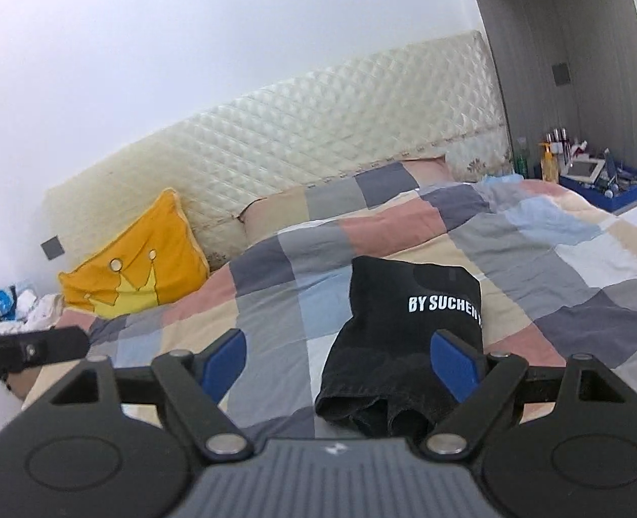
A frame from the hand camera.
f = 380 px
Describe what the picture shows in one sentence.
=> A black gripper with blue pads is in front of a bed with a multicoloured checked cover, a black garment with white lettering, a yellow crown pillow and a cream quilted headboard.
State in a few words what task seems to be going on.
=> Folding or picking up a black garment
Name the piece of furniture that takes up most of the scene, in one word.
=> Bed
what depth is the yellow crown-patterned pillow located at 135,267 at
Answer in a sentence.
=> Seen from the camera, the yellow crown-patterned pillow located at 135,267 lies at a depth of 112 cm.
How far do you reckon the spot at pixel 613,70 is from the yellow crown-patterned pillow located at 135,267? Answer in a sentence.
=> The distance of the spot at pixel 613,70 from the yellow crown-patterned pillow located at 135,267 is about 169 cm.
